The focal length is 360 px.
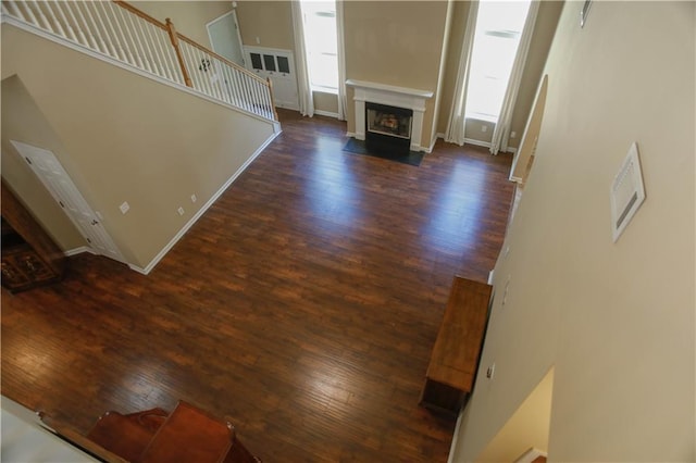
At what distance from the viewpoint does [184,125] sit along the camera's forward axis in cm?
548

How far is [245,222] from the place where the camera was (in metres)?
6.11

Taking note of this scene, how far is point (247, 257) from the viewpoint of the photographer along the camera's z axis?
555 cm

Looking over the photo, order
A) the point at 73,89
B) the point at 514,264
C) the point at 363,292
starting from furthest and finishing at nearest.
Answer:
1. the point at 363,292
2. the point at 73,89
3. the point at 514,264

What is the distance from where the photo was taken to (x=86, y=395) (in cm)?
414

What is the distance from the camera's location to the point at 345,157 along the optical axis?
7.42m

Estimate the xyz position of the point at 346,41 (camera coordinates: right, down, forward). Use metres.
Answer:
(-0.03, -3.45, 6.60)

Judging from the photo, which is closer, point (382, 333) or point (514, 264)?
point (514, 264)

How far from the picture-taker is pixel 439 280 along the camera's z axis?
5125 mm

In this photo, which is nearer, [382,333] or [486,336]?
[486,336]

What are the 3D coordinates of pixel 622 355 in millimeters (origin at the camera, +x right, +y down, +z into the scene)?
(648, 294, 857)

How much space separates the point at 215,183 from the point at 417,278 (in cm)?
392

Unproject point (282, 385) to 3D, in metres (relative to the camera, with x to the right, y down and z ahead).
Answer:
(-0.76, 1.77, 4.18)

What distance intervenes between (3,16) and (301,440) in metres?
4.73

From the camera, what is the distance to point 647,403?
2.39 feet

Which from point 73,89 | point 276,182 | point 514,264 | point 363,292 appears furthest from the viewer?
point 276,182

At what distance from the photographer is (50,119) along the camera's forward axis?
12.3 ft

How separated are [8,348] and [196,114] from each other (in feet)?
12.9

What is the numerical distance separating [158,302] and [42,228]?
6.13 feet

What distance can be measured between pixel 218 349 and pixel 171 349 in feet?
1.93

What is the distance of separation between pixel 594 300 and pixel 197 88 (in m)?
5.95

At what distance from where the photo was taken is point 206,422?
2.52 metres

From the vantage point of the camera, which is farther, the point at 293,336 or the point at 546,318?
the point at 293,336
